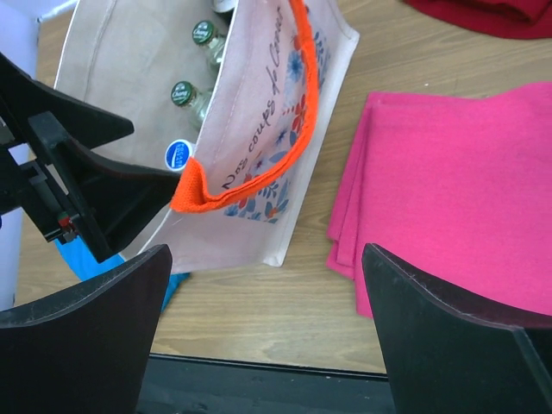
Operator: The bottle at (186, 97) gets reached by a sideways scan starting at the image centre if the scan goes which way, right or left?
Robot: Left.
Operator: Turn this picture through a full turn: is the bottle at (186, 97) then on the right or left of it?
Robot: Left.
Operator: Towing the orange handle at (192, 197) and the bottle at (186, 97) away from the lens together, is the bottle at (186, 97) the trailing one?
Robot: No.
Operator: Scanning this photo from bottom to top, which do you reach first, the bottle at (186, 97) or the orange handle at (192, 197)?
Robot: The orange handle.
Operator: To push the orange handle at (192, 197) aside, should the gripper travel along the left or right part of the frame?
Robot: Left.
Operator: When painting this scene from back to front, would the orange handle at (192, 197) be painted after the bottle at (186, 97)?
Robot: Yes.
